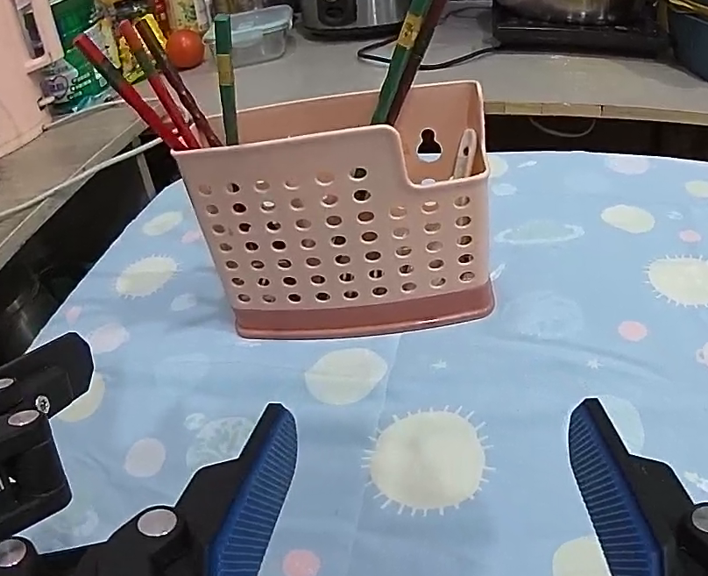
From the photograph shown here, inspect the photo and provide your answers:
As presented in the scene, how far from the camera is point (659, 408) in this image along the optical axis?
0.892 ft

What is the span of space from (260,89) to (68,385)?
2.172 feet

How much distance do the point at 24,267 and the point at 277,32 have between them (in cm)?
52.9

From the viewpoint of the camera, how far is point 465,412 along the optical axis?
11.86 inches

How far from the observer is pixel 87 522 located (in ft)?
0.924

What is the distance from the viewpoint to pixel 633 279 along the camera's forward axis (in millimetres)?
361

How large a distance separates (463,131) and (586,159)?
0.817 feet

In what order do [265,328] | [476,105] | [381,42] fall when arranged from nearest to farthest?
[476,105], [265,328], [381,42]

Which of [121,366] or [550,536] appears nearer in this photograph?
[550,536]

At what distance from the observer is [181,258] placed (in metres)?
0.488

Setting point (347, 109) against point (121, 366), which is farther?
point (121, 366)

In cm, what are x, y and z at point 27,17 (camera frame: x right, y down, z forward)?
(-49.0, -38.0, 61.2)

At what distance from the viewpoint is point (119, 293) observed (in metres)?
0.462

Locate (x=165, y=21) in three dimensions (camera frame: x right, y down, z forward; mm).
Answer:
(-412, -545, 991)

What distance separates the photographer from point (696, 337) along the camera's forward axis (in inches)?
12.04

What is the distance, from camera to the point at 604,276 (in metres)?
0.371

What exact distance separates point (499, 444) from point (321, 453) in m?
0.100

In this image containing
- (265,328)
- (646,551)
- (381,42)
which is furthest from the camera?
(381,42)

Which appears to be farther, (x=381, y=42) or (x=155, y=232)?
(x=381, y=42)

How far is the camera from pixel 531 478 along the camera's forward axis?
0.260m

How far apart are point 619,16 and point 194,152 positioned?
709mm

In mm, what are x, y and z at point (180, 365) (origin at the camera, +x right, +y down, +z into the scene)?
(-126, 55, 376)

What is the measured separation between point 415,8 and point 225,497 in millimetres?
236
